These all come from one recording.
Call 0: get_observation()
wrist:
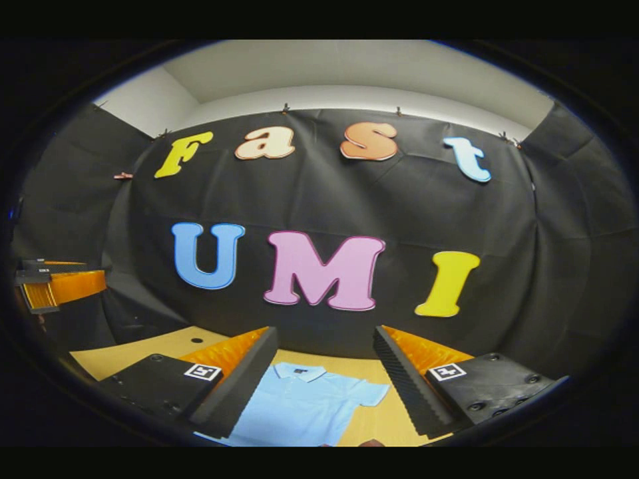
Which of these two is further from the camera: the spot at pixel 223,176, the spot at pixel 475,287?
I think the spot at pixel 223,176.
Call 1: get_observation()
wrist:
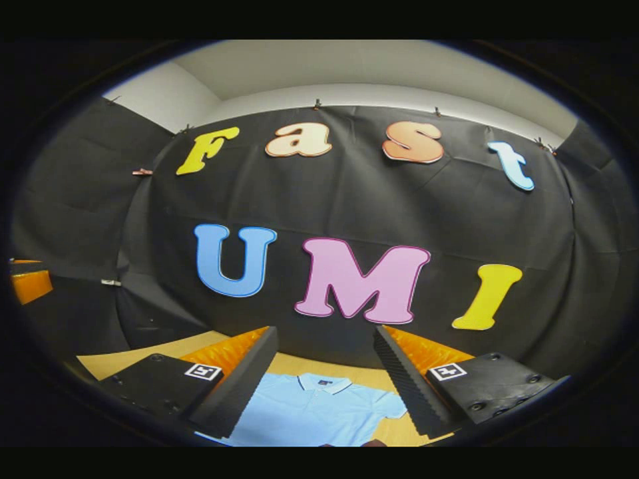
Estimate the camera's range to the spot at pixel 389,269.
I'd estimate 21.8 inches.
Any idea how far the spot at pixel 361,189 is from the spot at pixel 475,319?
I'd say 25.2 inches.
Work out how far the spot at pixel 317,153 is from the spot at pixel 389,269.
About 19.2 inches, straight-line.
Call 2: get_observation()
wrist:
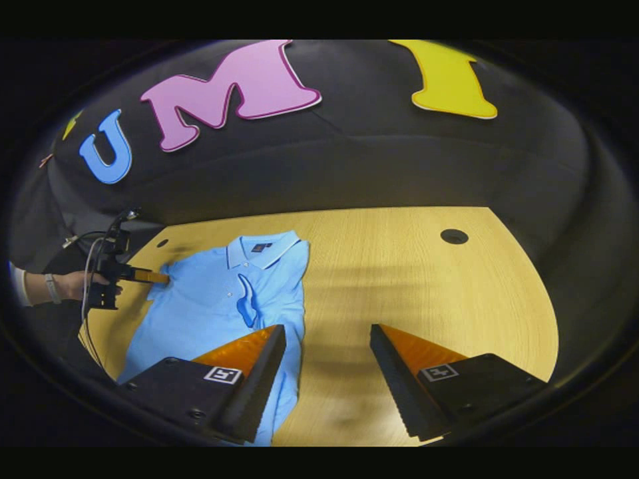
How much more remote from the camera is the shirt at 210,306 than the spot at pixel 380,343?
8.2 inches.
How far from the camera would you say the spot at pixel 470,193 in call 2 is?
About 14.5 inches.
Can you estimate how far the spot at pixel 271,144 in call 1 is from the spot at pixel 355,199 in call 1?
Around 16.4 inches.
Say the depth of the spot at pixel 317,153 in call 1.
Close to 24.9 inches.
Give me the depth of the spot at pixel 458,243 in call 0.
22.8 inches.
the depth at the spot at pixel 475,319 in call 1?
18.6 inches, roughly.
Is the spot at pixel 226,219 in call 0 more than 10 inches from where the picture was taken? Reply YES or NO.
YES
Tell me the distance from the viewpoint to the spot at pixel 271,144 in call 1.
Somewhere near 26.6 inches.
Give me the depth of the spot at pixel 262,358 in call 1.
It's about 3.9 inches away.
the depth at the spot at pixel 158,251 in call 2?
Its depth is about 21.9 inches.
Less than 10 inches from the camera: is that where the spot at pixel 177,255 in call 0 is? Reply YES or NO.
NO
